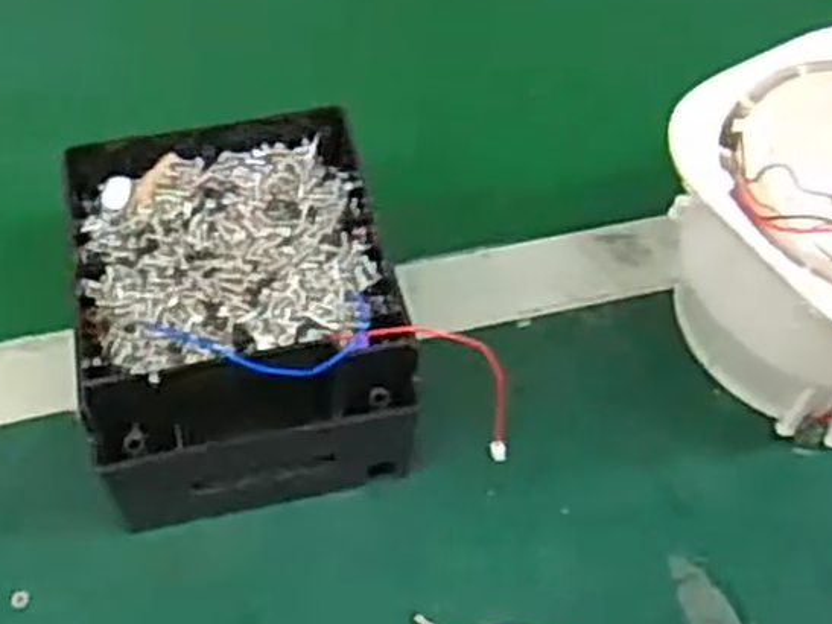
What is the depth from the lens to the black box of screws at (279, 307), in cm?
44.0
